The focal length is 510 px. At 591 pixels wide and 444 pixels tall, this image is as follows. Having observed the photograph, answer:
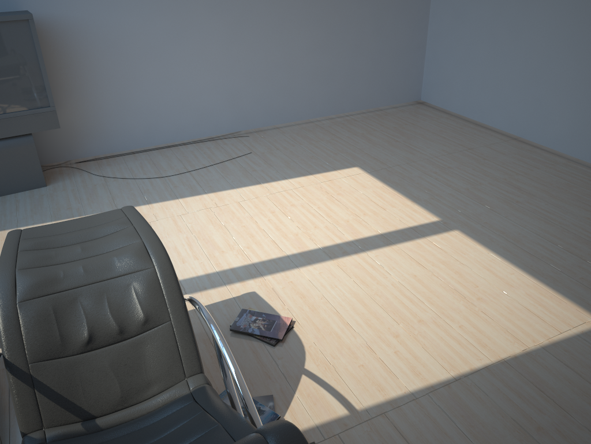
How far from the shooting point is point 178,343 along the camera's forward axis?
2.14 meters

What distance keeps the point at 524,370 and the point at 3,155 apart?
4.29 meters

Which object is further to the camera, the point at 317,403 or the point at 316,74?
the point at 316,74

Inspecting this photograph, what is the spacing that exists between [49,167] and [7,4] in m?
1.48

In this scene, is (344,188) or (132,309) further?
(344,188)

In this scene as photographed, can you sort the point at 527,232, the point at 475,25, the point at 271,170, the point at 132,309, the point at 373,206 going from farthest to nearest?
the point at 475,25
the point at 271,170
the point at 373,206
the point at 527,232
the point at 132,309

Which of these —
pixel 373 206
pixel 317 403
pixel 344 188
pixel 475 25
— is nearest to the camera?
pixel 317 403

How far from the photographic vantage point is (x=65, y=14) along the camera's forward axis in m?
4.57

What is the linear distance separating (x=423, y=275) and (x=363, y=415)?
123 cm

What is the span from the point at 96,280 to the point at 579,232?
3349 millimetres

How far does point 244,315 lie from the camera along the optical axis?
2.96 meters

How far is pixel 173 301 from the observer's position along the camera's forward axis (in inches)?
86.5

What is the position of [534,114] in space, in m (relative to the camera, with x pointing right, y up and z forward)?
(2.45, 1.10, 5.25)

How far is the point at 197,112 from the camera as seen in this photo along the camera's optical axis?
5493mm

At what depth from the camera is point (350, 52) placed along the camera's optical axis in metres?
6.02

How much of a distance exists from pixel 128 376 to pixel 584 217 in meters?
3.57

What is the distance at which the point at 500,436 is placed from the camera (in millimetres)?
2254

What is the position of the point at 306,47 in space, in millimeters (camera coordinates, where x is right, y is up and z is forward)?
(126, 1957, 5736)

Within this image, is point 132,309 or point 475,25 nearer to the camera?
point 132,309

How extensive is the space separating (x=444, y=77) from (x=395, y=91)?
62 cm

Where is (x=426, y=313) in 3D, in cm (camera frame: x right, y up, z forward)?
(77, -54, 300)

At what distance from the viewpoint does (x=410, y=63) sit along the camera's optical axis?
6459 millimetres

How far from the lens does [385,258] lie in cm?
352
